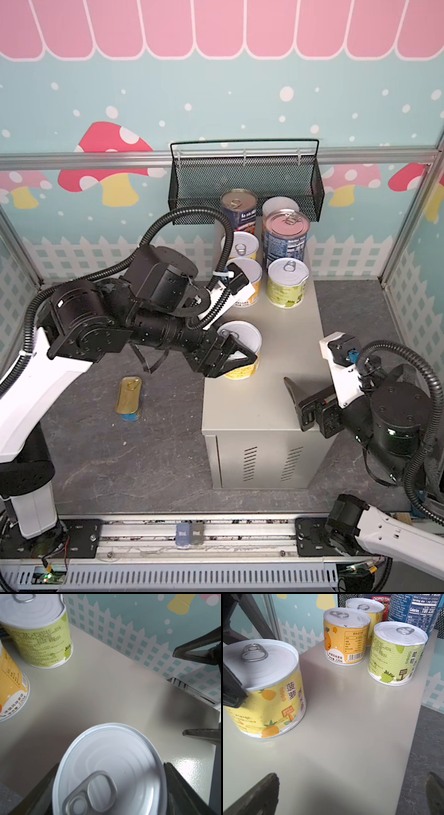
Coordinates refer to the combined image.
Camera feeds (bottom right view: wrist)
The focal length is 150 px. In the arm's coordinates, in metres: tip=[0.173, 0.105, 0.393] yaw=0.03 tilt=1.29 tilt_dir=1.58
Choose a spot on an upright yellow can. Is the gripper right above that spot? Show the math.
Upright yellow can: pixel (271, 700)
Going straight down, the gripper lands at: (346, 802)
Error right in the picture: about -0.066 m
Error up in the picture: about 0.055 m
Picture right, in the arm's axes = (cos(yaw), sin(yaw)) = (cos(0.03), sin(0.03)) = (1.000, 0.030)
Picture up, in the arm's axes = (-sin(yaw), cos(yaw)) = (-0.030, 1.000)
Move = error right * picture right + error up * picture up = -0.066 * (1.000, 0.030) + 0.055 * (-0.030, 1.000) = (-0.068, 0.053) m
Target = tip + move = (0.173, 0.105) + (-0.068, 0.053) = (0.105, 0.158) m
Distance to move = sqrt((-0.068)^2 + 0.053^2) = 0.086 m
Lined up (within 0.02 m)? 0.086 >= 0.02, so no
